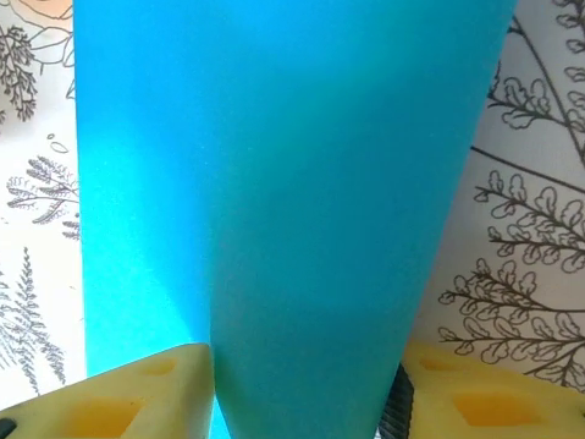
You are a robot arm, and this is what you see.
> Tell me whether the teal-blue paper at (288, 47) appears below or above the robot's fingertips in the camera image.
above
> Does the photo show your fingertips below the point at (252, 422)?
no
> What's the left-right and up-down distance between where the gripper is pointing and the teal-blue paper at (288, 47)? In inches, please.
0.1 left, 2.3 up
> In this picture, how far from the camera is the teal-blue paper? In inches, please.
2.8
